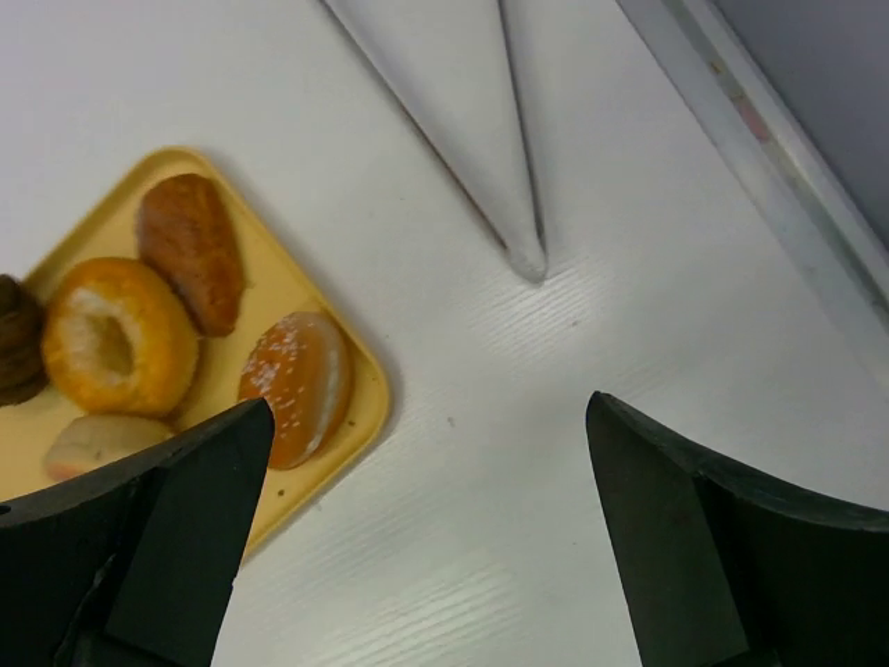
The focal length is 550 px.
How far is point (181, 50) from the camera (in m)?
0.34
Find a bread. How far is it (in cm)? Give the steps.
Pixel: (186, 242)
Edge pixels: (171, 178), (208, 335)
Apparent size = √((208 - 171)² + (335 - 178)²) = 161 px
Actual size ≈ 9.3 cm
Distance from the camera = focal length · actual size / apparent size = 550 · 9.3 / 161 = 31.8 cm
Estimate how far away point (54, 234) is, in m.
0.35
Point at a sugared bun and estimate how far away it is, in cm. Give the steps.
Pixel: (297, 367)
Edge pixels: (272, 327), (324, 440)
Apparent size = √((324 - 272)² + (440 - 327)²) = 124 px
Actual size ≈ 6.5 cm
Distance from the camera = focal length · actual size / apparent size = 550 · 6.5 / 124 = 28.8 cm
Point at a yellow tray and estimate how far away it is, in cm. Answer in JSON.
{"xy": [279, 291], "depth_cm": 32.1}
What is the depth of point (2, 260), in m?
0.35
